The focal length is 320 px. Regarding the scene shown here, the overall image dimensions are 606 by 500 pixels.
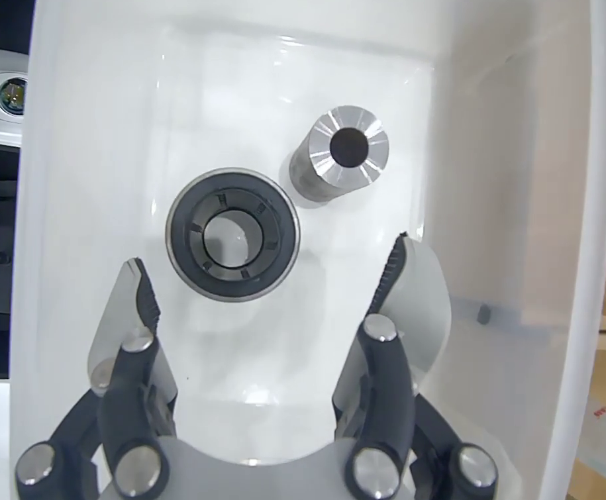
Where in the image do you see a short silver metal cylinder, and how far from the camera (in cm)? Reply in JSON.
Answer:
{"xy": [338, 153], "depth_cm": 14.6}

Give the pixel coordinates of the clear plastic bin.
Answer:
(560,196)

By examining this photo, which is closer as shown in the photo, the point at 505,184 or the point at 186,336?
the point at 505,184

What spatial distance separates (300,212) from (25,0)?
1.377 feet

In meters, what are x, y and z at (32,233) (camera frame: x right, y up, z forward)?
(-0.086, 0.005, 0.090)

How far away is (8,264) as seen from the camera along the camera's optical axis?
42.5 cm

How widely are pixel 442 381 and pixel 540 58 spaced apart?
16.5 cm

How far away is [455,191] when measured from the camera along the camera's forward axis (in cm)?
18.6

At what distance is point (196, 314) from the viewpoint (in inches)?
7.15

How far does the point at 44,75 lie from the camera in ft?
0.292

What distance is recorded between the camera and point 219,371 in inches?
7.33

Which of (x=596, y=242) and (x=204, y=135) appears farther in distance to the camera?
(x=204, y=135)

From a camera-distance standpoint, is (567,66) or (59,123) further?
(567,66)

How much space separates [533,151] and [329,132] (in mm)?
88

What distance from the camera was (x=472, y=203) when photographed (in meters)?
0.173

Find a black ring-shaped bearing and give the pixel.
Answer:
(232, 234)

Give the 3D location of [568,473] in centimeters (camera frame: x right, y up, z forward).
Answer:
(10.1, -8.5, 11.7)

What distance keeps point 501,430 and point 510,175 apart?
0.114 m

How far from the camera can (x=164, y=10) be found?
165mm

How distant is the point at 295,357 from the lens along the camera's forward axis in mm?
196
